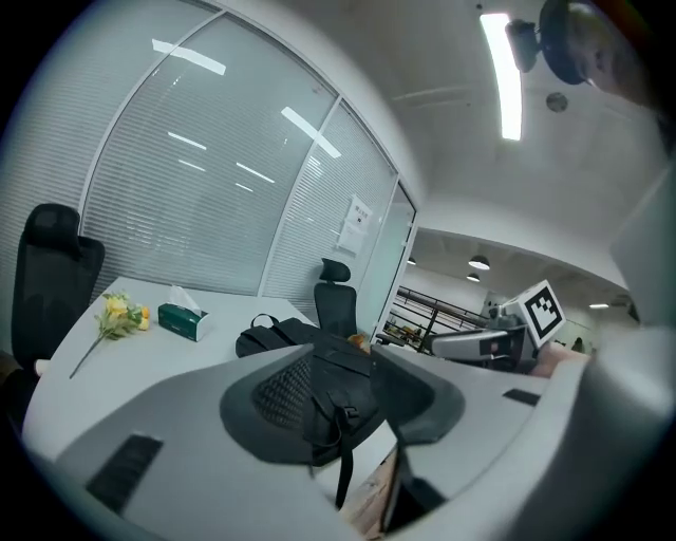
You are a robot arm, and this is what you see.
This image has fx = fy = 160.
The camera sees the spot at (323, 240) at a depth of 4 feet.
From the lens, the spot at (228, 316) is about 2 feet away.
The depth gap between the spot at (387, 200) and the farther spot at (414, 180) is 1 foot.
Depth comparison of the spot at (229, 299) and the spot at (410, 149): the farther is the spot at (410, 149).
